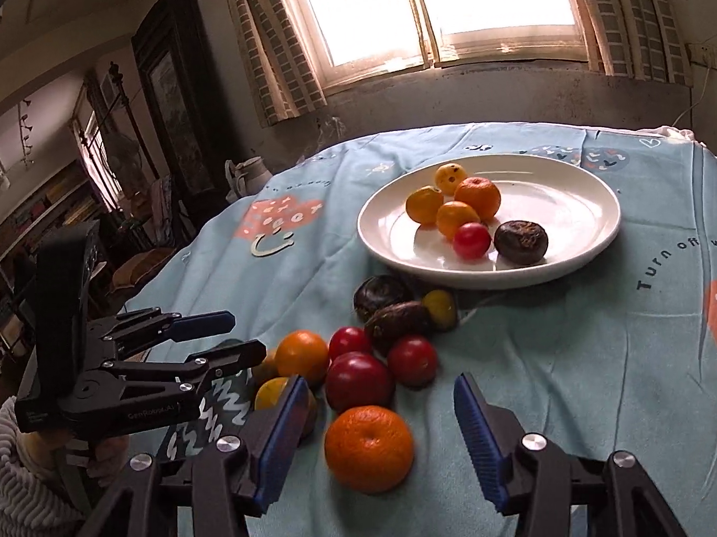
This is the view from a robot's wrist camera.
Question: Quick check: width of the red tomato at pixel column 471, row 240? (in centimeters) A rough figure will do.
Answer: About 3 centimeters.

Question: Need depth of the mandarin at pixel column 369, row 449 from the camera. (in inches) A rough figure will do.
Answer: Around 5 inches.

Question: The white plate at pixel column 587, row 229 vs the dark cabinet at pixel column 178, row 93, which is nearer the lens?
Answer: That's the white plate.

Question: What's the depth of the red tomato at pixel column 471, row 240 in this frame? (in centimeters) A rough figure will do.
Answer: Roughly 24 centimeters.

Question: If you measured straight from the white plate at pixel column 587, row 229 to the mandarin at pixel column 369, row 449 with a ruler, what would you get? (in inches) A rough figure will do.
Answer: Roughly 10 inches in a straight line.

